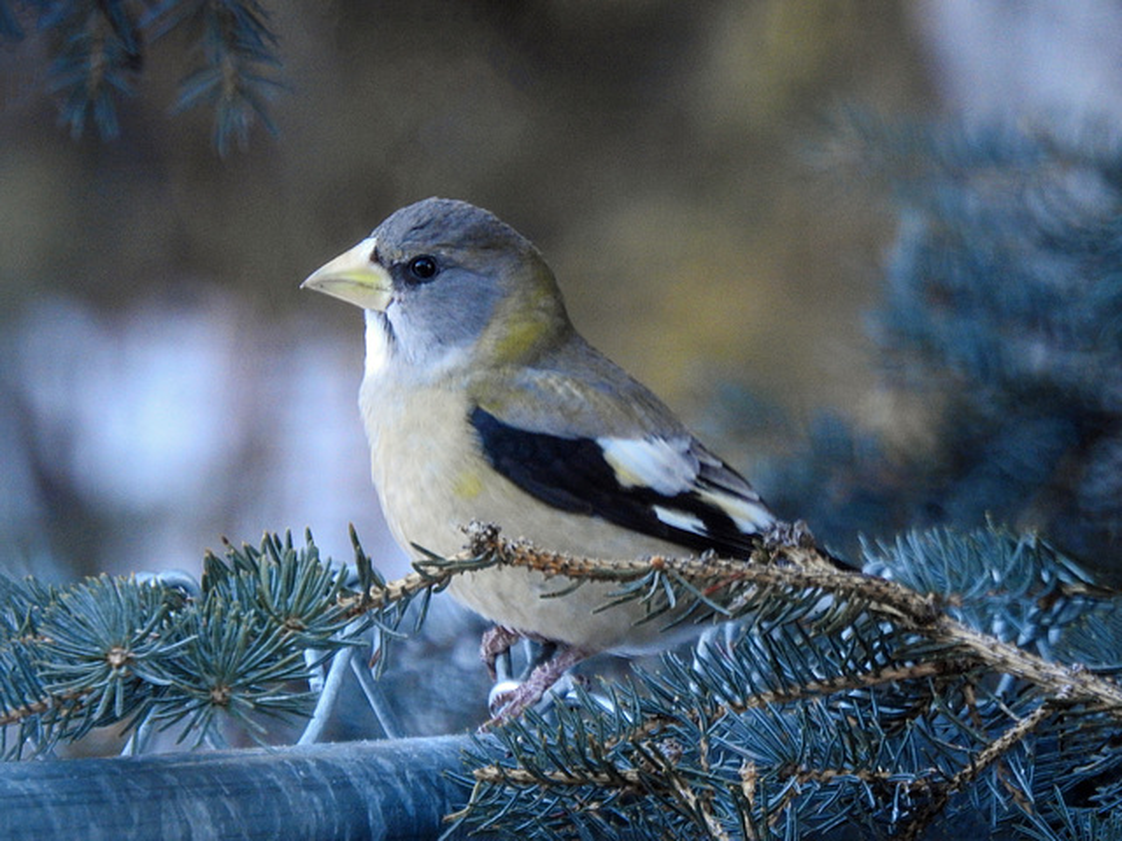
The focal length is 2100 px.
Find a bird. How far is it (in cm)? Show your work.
Position in the image: (523, 433)
Edges: (376, 230), (670, 643)
Size in pixels = sqrt((670 - 376)**2 + (643 - 230)**2) = 507 px
Physical size ~ 12.1 cm
Distance = focal length * physical size / size in pixels = 2100 * 12.1 / 507 = 50.1 cm
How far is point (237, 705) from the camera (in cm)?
33.7
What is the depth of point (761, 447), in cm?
55.4
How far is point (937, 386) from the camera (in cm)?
52.3
